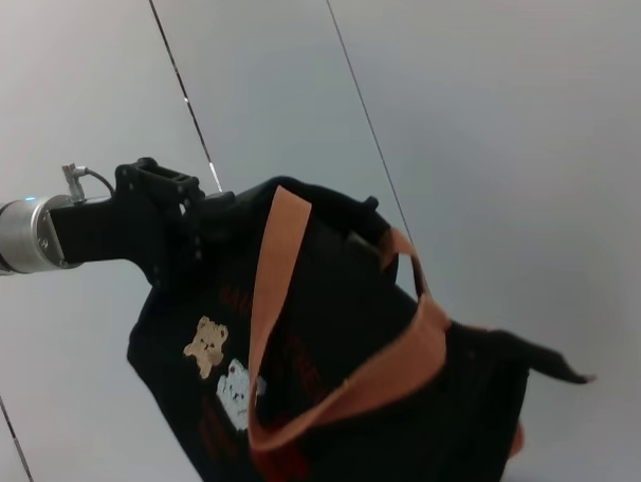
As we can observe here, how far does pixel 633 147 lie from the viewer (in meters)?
0.50

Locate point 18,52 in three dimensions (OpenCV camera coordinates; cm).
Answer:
(-41.2, -25.7, 88.6)

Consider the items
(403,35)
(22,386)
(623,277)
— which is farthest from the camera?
(22,386)

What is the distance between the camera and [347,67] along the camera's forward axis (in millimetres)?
731

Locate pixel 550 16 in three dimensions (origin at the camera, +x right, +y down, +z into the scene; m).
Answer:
(0.187, -0.182, 0.526)

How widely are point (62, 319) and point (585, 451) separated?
0.66 meters

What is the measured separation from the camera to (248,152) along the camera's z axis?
94.0cm

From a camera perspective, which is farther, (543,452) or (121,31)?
(121,31)

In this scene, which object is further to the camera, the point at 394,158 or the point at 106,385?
the point at 106,385

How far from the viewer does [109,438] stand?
0.89 meters

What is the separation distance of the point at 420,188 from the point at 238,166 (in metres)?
0.37

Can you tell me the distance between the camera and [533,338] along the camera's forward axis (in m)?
0.63

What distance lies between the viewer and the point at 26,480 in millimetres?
831

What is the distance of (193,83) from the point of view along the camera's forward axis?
1.00m

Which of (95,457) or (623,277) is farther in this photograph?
(95,457)

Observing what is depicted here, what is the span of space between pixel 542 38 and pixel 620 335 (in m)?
0.26

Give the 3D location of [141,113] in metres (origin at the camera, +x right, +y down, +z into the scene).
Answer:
(-0.269, -0.191, 0.970)

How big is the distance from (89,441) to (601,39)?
2.553ft

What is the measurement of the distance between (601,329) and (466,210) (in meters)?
0.17

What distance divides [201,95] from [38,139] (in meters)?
0.24

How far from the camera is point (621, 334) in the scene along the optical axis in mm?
557

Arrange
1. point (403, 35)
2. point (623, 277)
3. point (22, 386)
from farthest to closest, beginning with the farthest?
point (22, 386) → point (403, 35) → point (623, 277)

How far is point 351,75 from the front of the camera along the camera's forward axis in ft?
2.40
